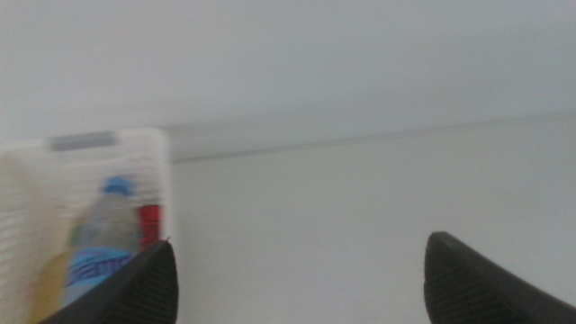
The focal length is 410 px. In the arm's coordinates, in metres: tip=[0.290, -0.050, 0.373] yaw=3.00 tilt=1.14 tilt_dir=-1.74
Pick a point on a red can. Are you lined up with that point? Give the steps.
Red can: at (150, 226)
Going straight down, the gripper lands: below the picture
Offset right in the picture ≈ -0.167 m
Offset up in the picture ≈ 0.242 m
Picture right, in the arm's axes = (cos(yaw), sin(yaw)) = (cos(3.00), sin(3.00)) = (-0.990, 0.141)
Picture up, in the arm's axes = (-sin(yaw), cos(yaw)) = (-0.141, -0.990)
Move = offset right × picture right + offset up × picture up = -0.167 × (-0.990, 0.141) + 0.242 × (-0.141, -0.990) = (0.131, -0.263) m
Target = tip + move = (0.290, -0.050) + (0.131, -0.263) = (0.421, -0.313) m
Length of the move = √(0.131² + (-0.263)²) = 0.294 m
Lined up (within 0.02 m)? 0.294 ≥ 0.02, so no
